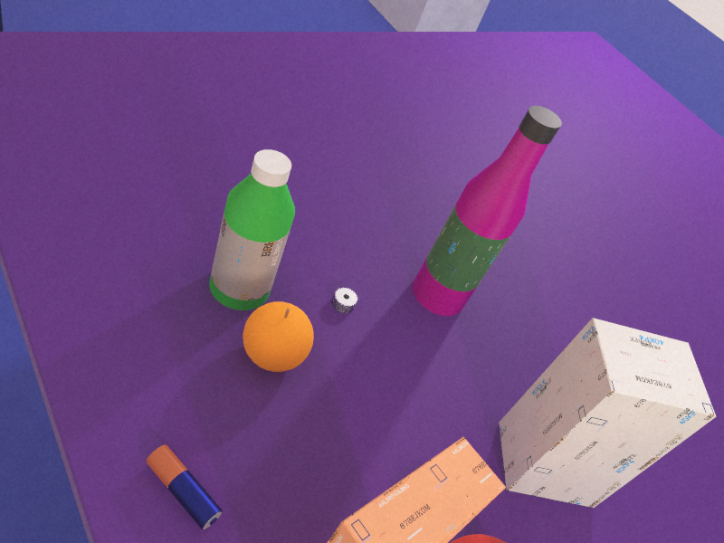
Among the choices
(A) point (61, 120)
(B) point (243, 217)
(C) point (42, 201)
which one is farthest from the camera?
(A) point (61, 120)

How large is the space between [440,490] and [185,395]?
26.2 cm

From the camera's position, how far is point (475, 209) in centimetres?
58.5

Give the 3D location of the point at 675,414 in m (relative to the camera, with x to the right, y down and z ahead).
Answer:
(0.223, 0.102, 0.464)

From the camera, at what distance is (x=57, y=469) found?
1263 millimetres

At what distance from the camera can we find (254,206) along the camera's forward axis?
0.522 meters

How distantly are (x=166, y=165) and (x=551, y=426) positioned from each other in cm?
47.1

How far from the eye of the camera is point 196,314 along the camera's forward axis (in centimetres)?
58.5

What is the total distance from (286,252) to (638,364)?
35.1 cm

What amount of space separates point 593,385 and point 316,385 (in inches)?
9.12

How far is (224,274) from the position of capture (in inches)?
22.64

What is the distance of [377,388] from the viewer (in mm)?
591

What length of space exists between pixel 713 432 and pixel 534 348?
0.680 ft

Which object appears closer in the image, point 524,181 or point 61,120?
point 524,181

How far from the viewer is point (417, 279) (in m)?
0.681

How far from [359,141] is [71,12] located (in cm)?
194.0

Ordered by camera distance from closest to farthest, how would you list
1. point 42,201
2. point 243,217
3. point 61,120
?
point 243,217 < point 42,201 < point 61,120

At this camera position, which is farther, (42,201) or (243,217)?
(42,201)

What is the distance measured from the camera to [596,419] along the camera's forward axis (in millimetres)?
474

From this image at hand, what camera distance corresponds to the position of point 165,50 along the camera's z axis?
0.848 metres

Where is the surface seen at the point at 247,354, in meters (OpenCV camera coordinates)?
(-0.097, 0.070, 0.552)

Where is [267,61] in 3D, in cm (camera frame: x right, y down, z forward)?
(-13.2, -29.3, 90.6)
